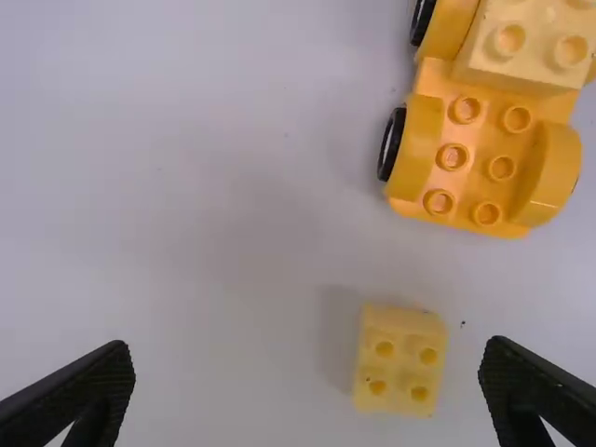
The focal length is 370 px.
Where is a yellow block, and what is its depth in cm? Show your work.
Pixel: (401, 361)
Edges: (392, 413), (407, 308)
Span in pixels = sqrt((407 - 392)^2 + (413 - 308)^2) = 106 px
Actual span ≈ 4.2 cm
Depth = focal length * actual span / span in pixels = 370 * 4.2 / 106 = 14.7 cm
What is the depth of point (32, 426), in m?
0.06
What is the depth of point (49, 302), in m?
0.17
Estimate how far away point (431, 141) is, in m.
0.11
